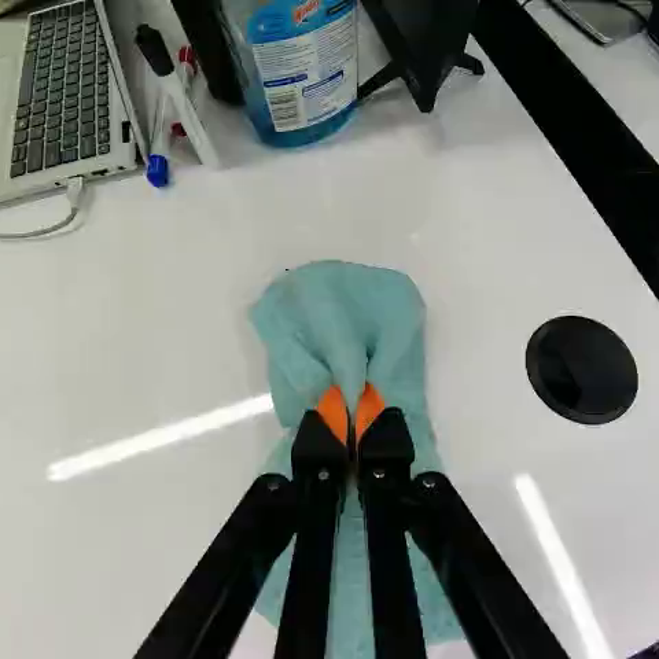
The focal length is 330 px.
which farther the round black disc or the open laptop ... open laptop
the round black disc grasp width (centimetres) ... 9.2
